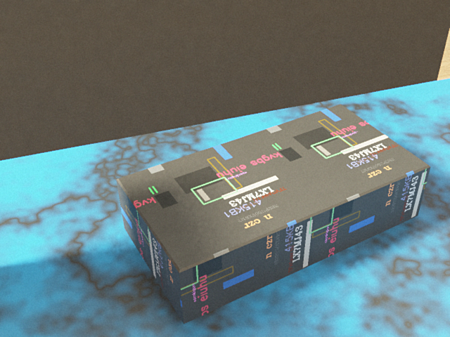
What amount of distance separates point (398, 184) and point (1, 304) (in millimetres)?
186

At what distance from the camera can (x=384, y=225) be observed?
0.275 m

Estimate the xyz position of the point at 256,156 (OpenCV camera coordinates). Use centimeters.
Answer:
(1.5, -0.6, 27.4)

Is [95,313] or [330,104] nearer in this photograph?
[95,313]

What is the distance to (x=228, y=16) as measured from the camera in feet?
1.914

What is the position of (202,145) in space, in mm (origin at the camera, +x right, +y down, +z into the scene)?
(-14, -14, 340)

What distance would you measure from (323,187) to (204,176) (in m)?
0.055

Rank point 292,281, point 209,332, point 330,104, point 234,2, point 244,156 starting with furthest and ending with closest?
point 234,2
point 330,104
point 244,156
point 292,281
point 209,332

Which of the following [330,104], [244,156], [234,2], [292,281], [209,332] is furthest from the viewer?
[234,2]

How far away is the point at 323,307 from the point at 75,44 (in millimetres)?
404

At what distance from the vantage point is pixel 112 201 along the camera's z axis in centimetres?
30.0

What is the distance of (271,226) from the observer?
23.5cm

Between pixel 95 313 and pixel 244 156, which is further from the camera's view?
pixel 244 156

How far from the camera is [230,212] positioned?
0.794 feet

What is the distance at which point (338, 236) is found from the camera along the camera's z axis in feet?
0.851

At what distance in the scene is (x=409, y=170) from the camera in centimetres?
26.3

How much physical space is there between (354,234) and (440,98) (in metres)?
0.163

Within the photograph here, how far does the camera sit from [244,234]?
231 mm

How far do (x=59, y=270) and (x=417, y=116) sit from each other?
23.9 cm

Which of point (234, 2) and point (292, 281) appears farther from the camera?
point (234, 2)

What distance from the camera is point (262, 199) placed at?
24.9cm

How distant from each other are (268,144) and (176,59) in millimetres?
336

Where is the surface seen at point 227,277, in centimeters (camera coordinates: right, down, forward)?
(0.1, 4.5, 23.3)
